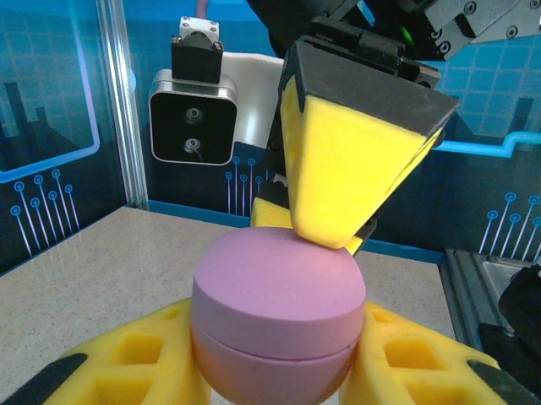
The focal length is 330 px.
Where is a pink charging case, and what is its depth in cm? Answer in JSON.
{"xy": [279, 299], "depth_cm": 6.3}
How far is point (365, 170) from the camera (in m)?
0.086
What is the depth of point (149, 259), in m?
0.596
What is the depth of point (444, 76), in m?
0.549
